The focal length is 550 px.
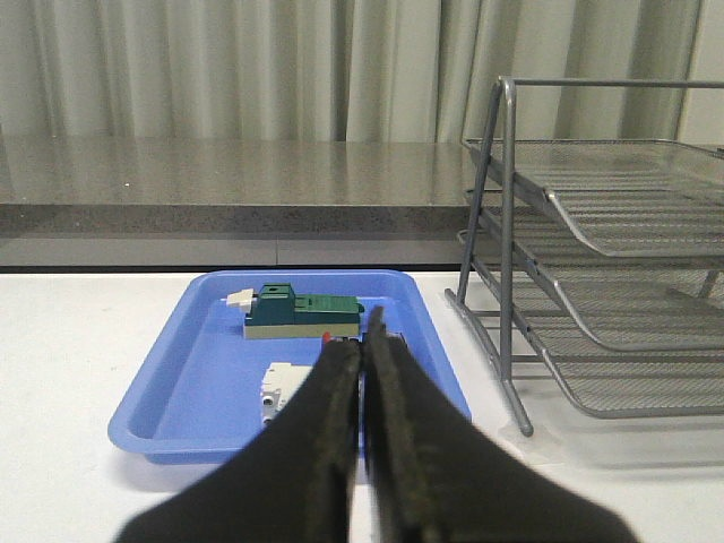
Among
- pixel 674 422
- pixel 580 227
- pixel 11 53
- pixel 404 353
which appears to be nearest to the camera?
pixel 404 353

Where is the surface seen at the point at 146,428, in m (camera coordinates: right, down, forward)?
(-0.161, 0.135, 0.416)

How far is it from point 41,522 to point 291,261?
0.448 m

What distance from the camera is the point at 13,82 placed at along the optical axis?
120.3cm

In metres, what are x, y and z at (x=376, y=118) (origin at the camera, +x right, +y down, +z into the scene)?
(0.031, -0.302, 1.307)

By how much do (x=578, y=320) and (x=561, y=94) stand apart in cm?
104.8

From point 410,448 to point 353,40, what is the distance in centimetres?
124.1

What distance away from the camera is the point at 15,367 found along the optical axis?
0.521m

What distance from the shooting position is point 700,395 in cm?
47.3

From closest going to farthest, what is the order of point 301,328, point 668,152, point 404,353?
point 404,353
point 301,328
point 668,152

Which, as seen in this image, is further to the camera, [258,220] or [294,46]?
[294,46]

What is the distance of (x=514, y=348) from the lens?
21.41 inches

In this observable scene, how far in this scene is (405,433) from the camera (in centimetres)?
7.5

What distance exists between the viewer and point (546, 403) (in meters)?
0.481

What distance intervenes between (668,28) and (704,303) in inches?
35.26

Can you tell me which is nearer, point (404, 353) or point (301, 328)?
point (404, 353)

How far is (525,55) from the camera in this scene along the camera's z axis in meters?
1.300

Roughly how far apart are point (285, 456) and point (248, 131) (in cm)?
128.8

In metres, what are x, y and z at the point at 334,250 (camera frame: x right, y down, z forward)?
(-0.039, 0.006, 0.755)

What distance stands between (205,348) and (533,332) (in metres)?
0.313

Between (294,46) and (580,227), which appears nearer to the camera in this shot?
(580,227)

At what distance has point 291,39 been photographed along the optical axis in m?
1.229

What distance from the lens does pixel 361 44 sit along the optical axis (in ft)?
4.005
